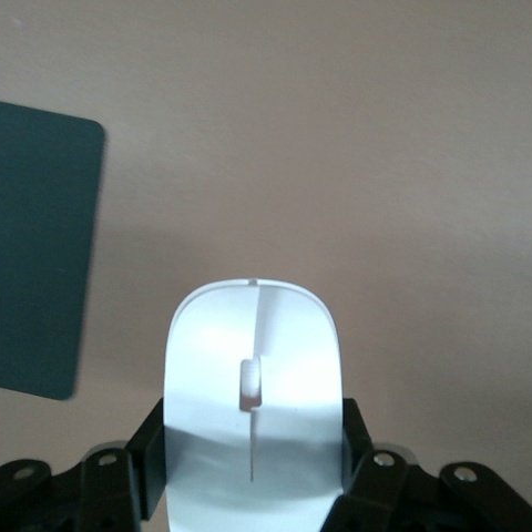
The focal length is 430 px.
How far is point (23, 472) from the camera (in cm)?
10.5
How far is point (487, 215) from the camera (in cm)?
28.9
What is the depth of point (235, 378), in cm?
13.0
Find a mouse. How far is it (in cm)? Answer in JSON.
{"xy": [252, 415], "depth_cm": 13.0}
